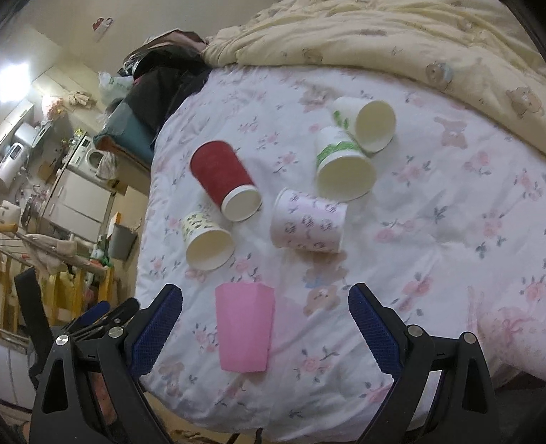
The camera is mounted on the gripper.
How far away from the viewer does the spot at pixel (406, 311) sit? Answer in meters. Approximately 0.170 meters.
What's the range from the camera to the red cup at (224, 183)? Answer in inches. About 11.9 inches.
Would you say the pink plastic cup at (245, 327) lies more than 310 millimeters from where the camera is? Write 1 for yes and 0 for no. 0
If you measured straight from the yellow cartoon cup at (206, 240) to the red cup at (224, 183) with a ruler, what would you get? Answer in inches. About 3.3 inches, straight-line.
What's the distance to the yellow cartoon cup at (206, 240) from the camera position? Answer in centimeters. Estimated at 28.0 centimeters.
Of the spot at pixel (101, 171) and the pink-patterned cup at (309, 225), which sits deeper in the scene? That would be the spot at pixel (101, 171).
